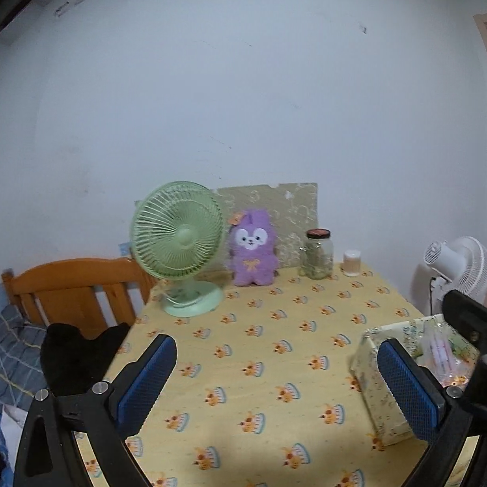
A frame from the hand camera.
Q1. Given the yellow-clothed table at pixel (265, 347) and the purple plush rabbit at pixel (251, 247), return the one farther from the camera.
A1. The purple plush rabbit is further away.

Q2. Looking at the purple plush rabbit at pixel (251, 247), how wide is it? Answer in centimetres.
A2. Approximately 13.4 centimetres.

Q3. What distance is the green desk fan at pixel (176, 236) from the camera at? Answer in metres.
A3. 0.456 metres from the camera.

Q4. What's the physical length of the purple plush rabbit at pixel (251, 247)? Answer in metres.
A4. 0.226 metres, roughly.

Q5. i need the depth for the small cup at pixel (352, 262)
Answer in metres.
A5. It's roughly 0.719 metres from the lens.

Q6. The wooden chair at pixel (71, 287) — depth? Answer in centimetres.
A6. Somewhere near 70.5 centimetres.

